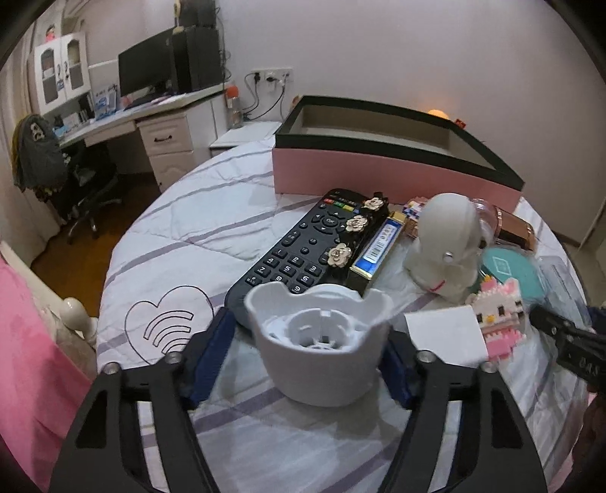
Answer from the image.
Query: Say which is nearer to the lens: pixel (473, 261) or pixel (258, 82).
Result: pixel (473, 261)
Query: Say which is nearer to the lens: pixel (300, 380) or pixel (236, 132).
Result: pixel (300, 380)
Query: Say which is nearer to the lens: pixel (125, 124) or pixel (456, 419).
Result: pixel (456, 419)
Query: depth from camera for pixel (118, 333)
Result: ~0.113 m
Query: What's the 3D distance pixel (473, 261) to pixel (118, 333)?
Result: ~0.237 m
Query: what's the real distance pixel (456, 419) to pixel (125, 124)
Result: ~1.394 m
